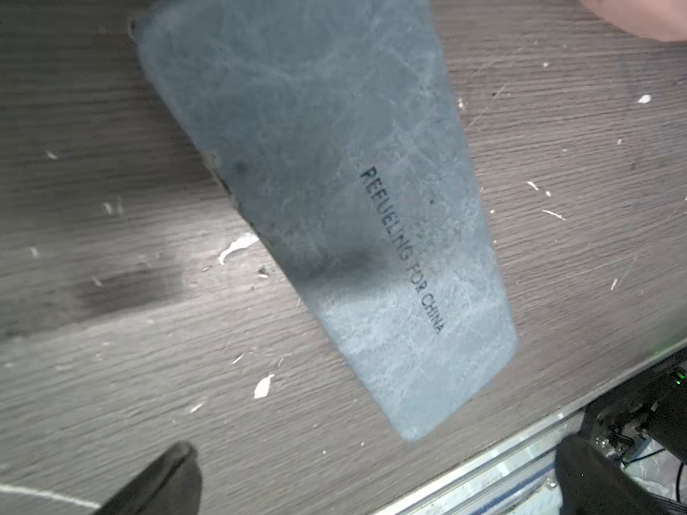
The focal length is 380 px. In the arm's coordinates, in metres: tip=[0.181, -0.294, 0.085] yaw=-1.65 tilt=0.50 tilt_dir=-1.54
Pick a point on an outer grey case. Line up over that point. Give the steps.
Outer grey case: at (292, 62)
Going straight down, the gripper lands at: (289, 325)
Offset right in the picture: about -0.003 m
Offset up in the picture: about 0.087 m
Picture right, in the arm's axes = (cos(yaw), sin(yaw)) = (cos(-1.65), sin(-1.65)) = (-0.079, -0.997)
Picture up, in the arm's axes = (-sin(yaw), cos(yaw)) = (0.997, -0.079)
Move = offset right * picture right + offset up * picture up = -0.003 * (-0.079, -0.997) + 0.087 * (0.997, -0.079) = (0.087, -0.004) m
Goal = tip + move = (0.181, -0.294) + (0.087, -0.004) = (0.268, -0.298) m
Length of the move = sqrt(0.087^2 + (-0.004)^2) = 0.087 m
Lined up before moving (within 0.02 m)? 0.087 >= 0.02, so no
